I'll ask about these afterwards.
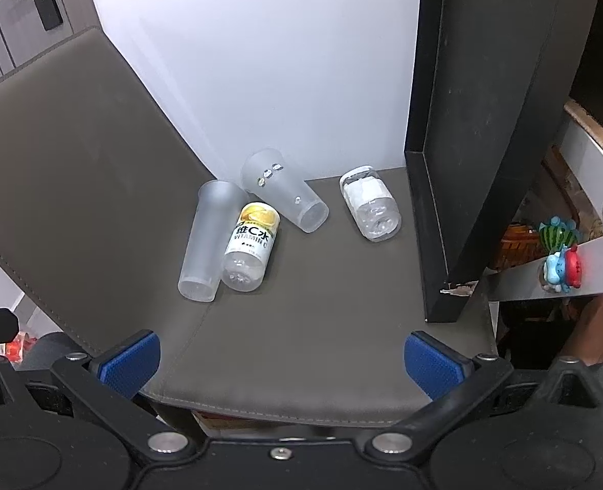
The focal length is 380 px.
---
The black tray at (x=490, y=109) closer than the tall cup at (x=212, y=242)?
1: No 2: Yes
2
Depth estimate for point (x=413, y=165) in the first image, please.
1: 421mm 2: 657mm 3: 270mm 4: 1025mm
2
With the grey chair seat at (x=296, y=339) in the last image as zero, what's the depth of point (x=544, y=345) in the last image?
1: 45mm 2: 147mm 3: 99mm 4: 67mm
3
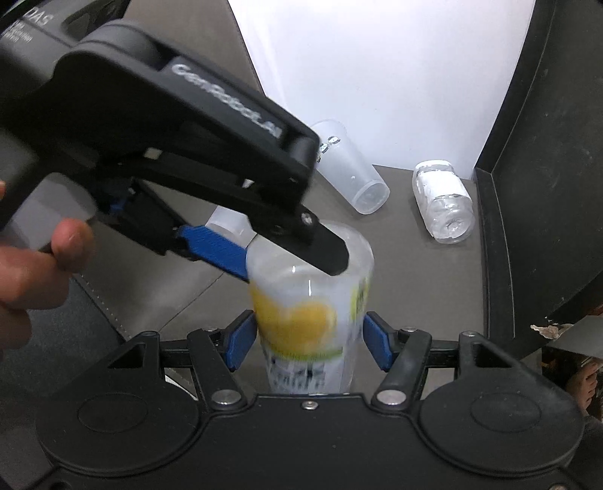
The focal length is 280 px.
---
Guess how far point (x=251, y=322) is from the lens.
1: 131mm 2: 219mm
1
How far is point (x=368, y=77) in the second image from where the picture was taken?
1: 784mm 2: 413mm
2
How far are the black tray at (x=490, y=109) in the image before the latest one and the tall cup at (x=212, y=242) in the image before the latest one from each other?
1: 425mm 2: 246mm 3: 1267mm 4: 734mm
1
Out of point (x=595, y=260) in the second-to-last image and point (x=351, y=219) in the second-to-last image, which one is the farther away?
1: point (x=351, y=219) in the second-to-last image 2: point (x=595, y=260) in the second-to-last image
1
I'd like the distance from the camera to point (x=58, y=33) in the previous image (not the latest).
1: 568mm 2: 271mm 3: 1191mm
1
